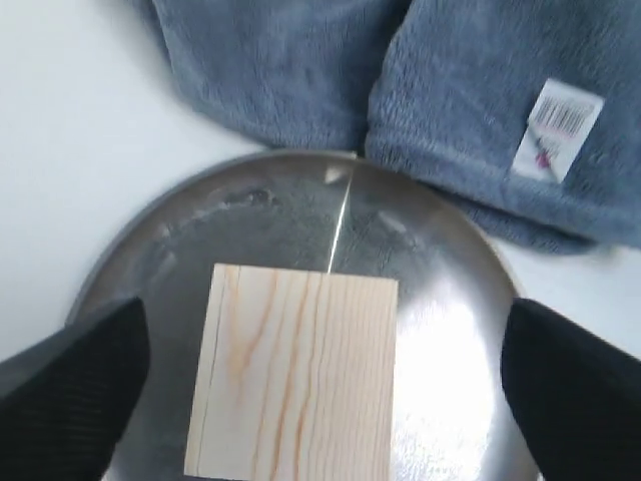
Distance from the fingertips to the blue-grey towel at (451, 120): 6.8 inches.
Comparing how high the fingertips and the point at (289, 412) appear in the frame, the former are higher.
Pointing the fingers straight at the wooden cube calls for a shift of 0.4 inches left and 1.9 inches down.
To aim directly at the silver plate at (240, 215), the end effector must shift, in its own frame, down.
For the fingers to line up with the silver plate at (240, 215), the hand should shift 1.8 inches left.
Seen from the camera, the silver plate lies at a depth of 11.4 inches.
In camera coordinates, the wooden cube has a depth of 7.6 inches.
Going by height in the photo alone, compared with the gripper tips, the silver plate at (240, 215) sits higher.
